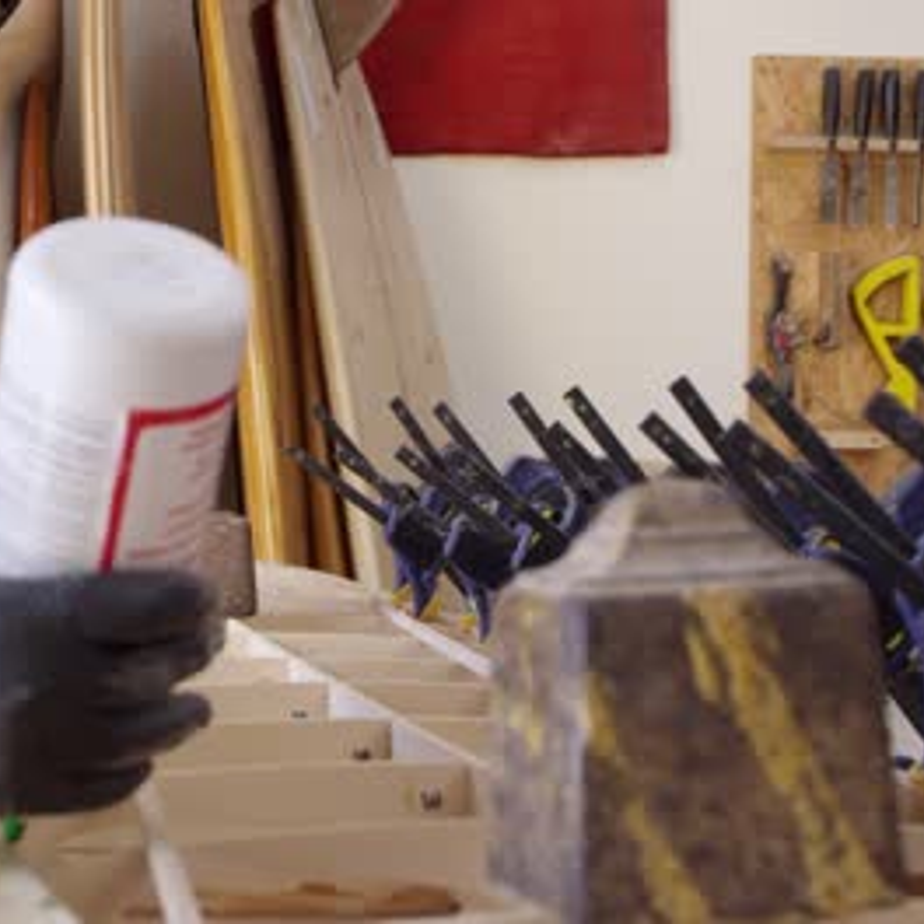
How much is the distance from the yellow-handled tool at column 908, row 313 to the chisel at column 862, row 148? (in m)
0.26 m
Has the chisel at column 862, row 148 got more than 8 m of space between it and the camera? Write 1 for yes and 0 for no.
0
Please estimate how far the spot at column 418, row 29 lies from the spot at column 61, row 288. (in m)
2.39 m
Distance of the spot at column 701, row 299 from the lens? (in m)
4.11 m
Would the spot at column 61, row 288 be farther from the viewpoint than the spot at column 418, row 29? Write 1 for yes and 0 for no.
0
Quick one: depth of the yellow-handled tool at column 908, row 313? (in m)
4.04 m
